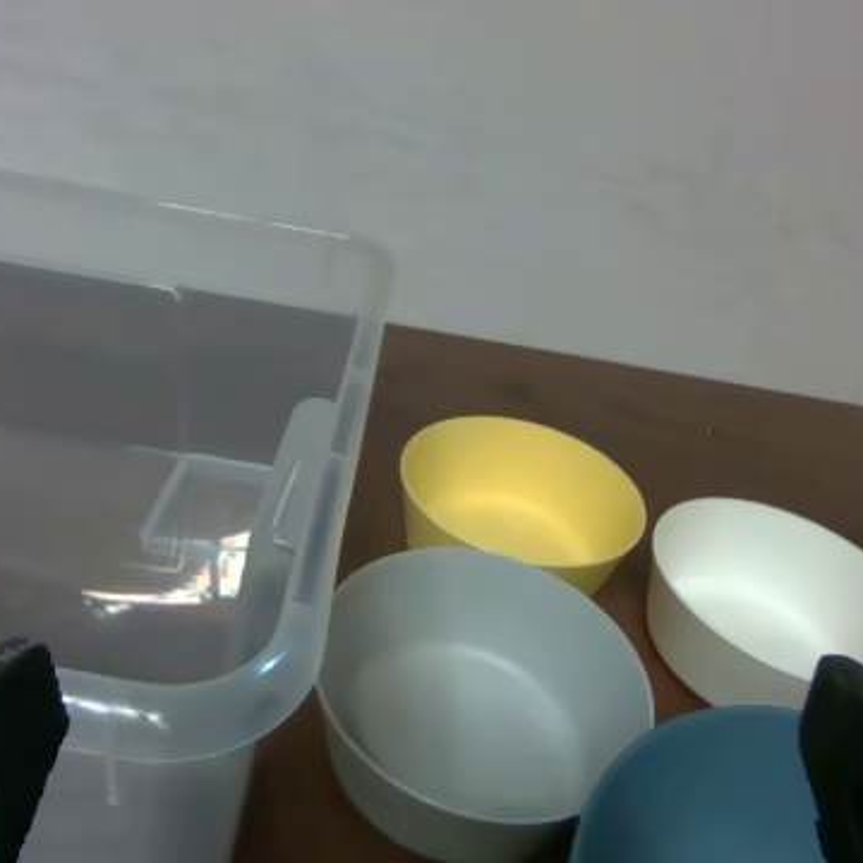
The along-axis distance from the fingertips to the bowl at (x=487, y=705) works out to 159 mm.
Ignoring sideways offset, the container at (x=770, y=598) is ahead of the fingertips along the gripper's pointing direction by 245 mm.
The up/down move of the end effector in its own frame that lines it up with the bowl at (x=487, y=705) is 153 mm down.
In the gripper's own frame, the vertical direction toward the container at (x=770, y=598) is down.
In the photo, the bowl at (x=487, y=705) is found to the right of the gripper.
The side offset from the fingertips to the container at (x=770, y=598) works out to 173 mm to the right.
